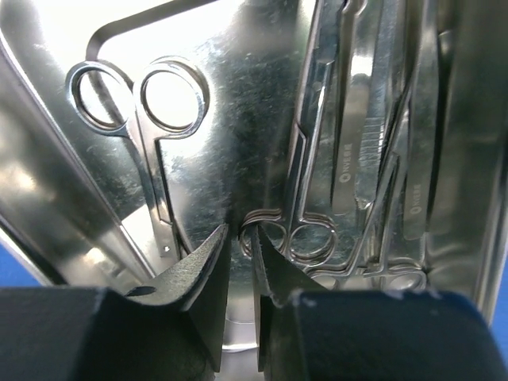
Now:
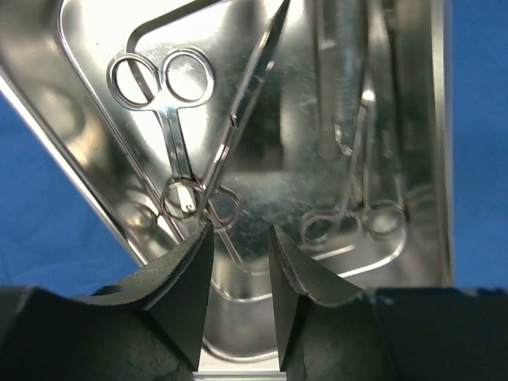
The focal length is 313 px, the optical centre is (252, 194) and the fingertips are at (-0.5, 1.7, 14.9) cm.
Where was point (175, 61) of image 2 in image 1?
[152, 77]
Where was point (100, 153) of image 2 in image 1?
[44, 186]
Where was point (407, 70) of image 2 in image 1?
[459, 115]
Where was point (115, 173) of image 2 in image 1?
[64, 212]
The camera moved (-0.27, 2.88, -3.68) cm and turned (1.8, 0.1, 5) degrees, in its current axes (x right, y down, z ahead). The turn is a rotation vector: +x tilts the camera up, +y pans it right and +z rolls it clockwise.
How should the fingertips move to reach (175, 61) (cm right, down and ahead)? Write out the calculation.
In image 1: (152, 77)
Lens distortion: small
With the camera's turn undone = (152, 77) rotated by (-1.8, -0.1, -5) degrees = (143, 97)
Parallax in y = 97 − 61 = 36 px
Pixels from centre = 97 − 194 = -97 px
Depth = (focal length × move down − pixels from centre × move ahead) ÷ parallax = (313 × 2.88 − (-97) × (-3.68)) ÷ 36 = (901.44 − 356.96) ÷ 36 = 544.48 ÷ 36 = 15.1 cm
Right of the camera = (x − centre x) × depth ÷ focal length = (175 − 252) × 15.1 ÷ 313 = -3.7 cm
Down from the camera = (y − centre y) × depth ÷ focal length = (61 − 194) × 15.1 ÷ 313 = -6.4 cm
Offset = (right, down, depth) − fingertips = (-3.7, -6.4, 15.1) − (-0.5, 1.7, 14.9) = (-3.2, -8.1, 0.2) cm
If I closed now, would that point be between the fingertips? no
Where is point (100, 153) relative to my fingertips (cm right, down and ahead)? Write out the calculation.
In image 1: (44, 186)
Lens distortion: small
With the camera's turn undone = (44, 186) rotated by (-1.8, -0.1, -5) degrees = (44, 214)
Parallax in y = 214 − 153 = 61 px
Pixels from centre = 214 − 194 = 20 px
Depth = (focal length × move down − pixels from centre × move ahead) ÷ parallax = (313 × 2.88 − 20 × (-3.68)) ÷ 61 = (901.44 − (-73.6)) ÷ 61 = 975.04 ÷ 61 = 16.0 cm
Right of the camera = (x − centre x) × depth ÷ focal length = (100 − 252) × 16.0 ÷ 313 = -7.8 cm
Down from the camera = (y − centre y) × depth ÷ focal length = (153 − 194) × 16.0 ÷ 313 = -2.1 cm
Offset = (right, down, depth) − fingertips = (-7.8, -2.1, 16.0) − (-0.5, 1.7, 14.9) = (-7.3, -3.8, 1.1) cm
If I closed now, would that point be between the fingertips? no
